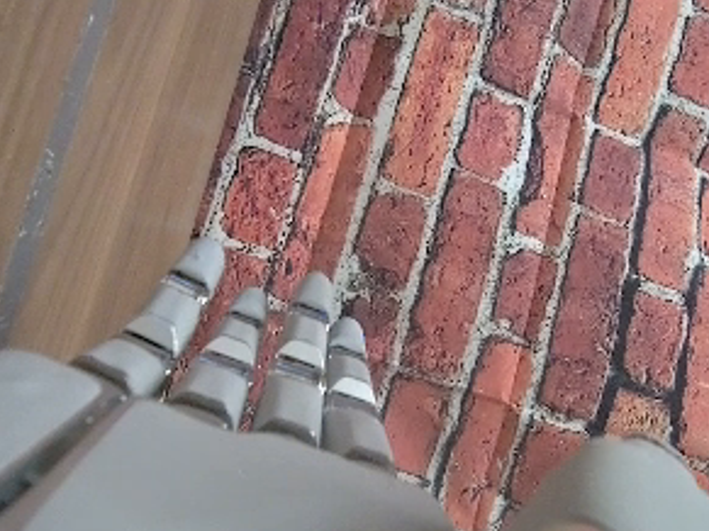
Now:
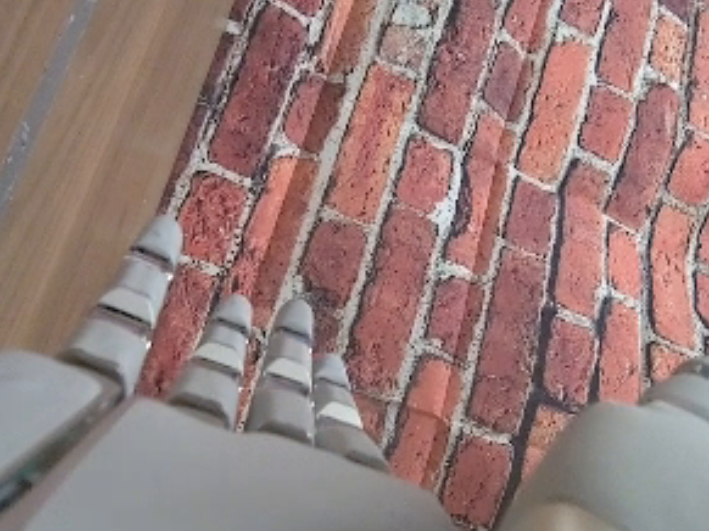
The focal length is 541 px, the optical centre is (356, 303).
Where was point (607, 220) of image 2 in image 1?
[701, 175]
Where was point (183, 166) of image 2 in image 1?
[229, 143]
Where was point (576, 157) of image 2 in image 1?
[666, 103]
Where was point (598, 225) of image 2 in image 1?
[690, 182]
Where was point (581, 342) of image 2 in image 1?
[668, 318]
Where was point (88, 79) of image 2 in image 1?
[117, 80]
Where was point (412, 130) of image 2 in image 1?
[477, 84]
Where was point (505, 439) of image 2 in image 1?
[580, 426]
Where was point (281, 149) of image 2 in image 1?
[331, 116]
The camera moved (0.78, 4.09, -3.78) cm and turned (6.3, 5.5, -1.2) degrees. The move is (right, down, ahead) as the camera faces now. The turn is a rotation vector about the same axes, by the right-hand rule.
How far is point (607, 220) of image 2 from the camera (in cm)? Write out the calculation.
In image 1: (701, 175)
Lens distortion: small, but non-square pixels can throw off triangulation
Estimated depth ≈ 67.2 cm
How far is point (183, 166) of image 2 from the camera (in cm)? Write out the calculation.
In image 1: (229, 143)
Lens distortion: small, but non-square pixels can throw off triangulation
Estimated depth ≈ 54.9 cm
